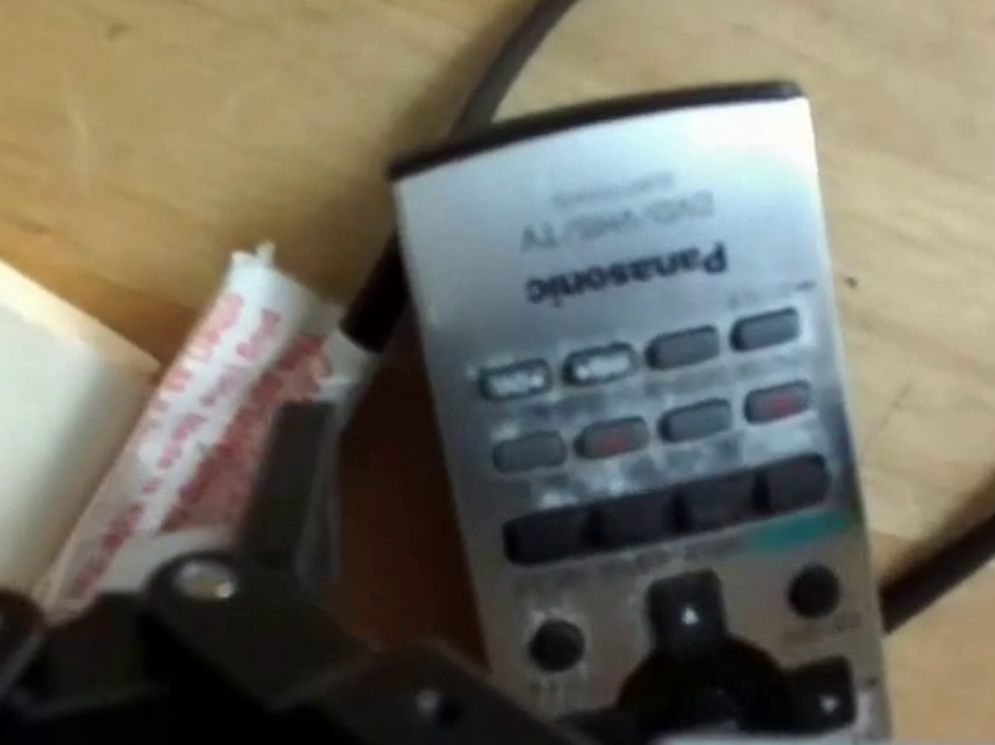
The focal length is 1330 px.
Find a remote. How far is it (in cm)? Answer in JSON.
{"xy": [656, 394], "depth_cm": 15.9}
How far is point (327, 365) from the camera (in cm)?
17.0
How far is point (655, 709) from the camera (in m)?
0.163
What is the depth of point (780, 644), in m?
0.165
